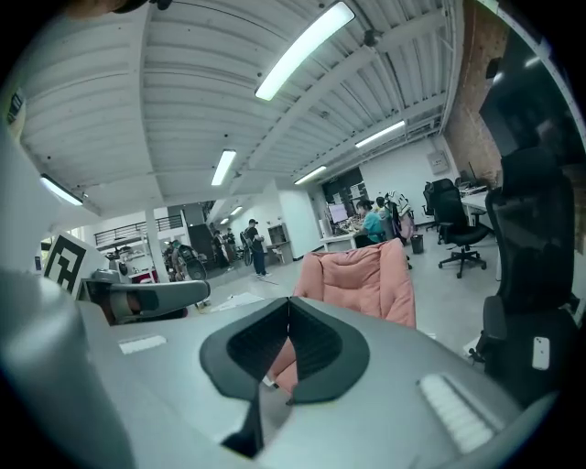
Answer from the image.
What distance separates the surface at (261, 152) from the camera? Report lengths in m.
Approx. 2.518 metres
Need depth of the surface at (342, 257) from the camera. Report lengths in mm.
Approx. 811 millimetres
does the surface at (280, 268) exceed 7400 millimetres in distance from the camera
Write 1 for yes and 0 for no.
0
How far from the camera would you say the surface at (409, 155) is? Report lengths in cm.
Approx. 302.4 centimetres
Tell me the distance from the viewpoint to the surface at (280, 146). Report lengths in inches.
Approx. 107.2 inches
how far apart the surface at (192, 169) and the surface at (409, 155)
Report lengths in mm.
Approx. 5670 millimetres
